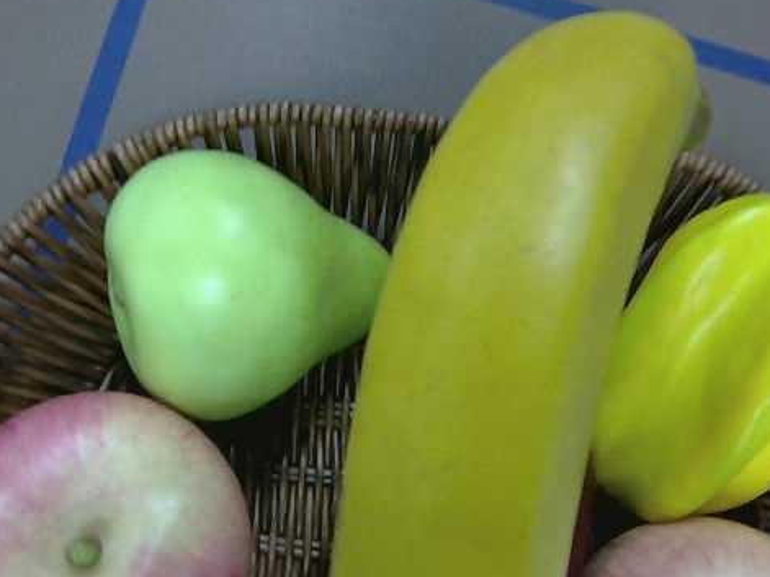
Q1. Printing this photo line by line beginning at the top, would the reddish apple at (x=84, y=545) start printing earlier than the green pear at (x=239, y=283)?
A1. No.

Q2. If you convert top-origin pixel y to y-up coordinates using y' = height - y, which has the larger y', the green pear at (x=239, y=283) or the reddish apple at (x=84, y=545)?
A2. The green pear.

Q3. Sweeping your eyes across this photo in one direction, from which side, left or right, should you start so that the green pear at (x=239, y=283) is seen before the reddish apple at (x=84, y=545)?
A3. Right.

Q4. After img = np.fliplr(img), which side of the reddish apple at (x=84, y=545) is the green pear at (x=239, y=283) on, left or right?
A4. Left.

